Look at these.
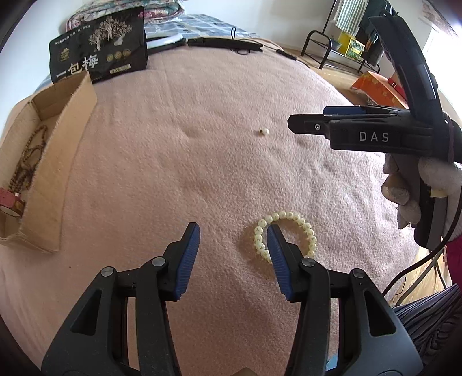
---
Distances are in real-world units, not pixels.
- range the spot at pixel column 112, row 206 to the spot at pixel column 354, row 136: 20.8 centimetres
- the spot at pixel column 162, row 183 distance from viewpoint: 16.5 centimetres
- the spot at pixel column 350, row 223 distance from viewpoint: 17.5 centimetres
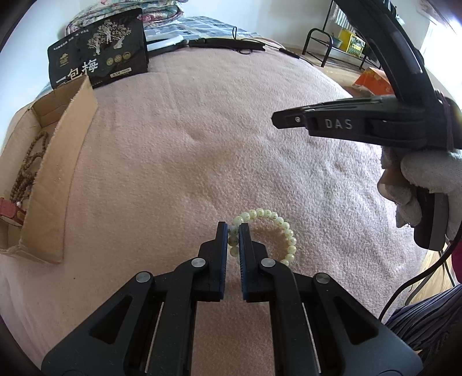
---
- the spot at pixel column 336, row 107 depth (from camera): 9.0 centimetres
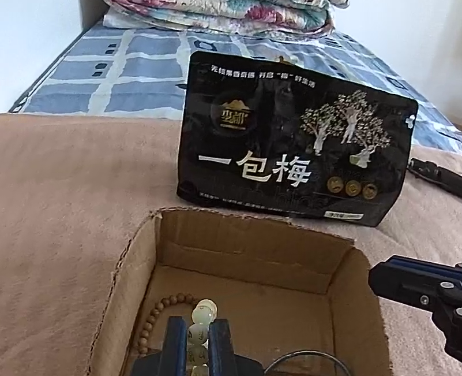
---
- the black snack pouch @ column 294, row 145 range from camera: 34.1 centimetres
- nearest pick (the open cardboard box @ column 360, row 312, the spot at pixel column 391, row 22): The open cardboard box @ column 360, row 312
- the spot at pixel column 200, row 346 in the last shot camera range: 11.0 centimetres
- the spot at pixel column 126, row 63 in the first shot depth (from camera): 25.6 centimetres
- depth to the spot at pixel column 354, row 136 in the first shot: 9.2 centimetres
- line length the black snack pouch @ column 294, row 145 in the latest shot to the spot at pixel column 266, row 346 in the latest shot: 18.8 centimetres
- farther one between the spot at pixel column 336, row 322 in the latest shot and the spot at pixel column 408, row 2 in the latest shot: The spot at pixel column 408, row 2 in the latest shot
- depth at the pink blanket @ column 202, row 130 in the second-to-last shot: 20.1 centimetres
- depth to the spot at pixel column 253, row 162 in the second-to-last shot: 18.4 centimetres
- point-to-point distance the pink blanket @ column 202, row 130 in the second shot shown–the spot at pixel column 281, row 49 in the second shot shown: 46.1 centimetres
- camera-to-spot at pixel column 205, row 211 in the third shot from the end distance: 15.9 centimetres
